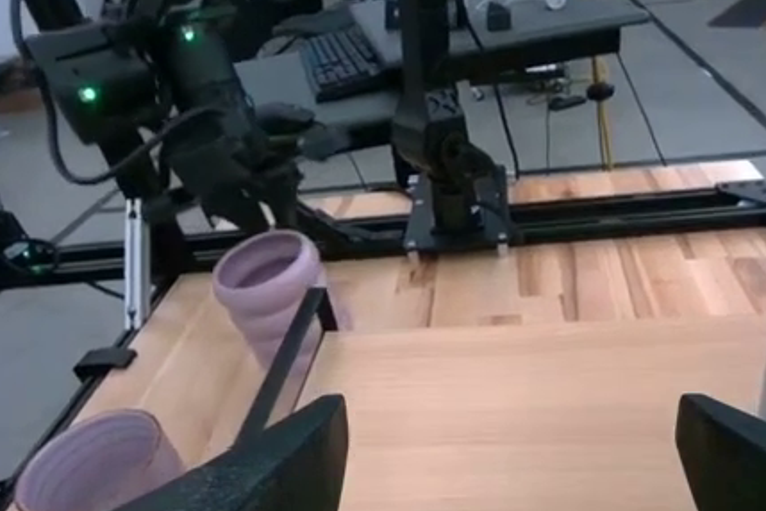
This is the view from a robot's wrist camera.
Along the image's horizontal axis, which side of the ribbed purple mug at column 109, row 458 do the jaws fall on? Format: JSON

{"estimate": "right"}

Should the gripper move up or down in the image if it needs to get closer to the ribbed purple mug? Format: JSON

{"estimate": "down"}

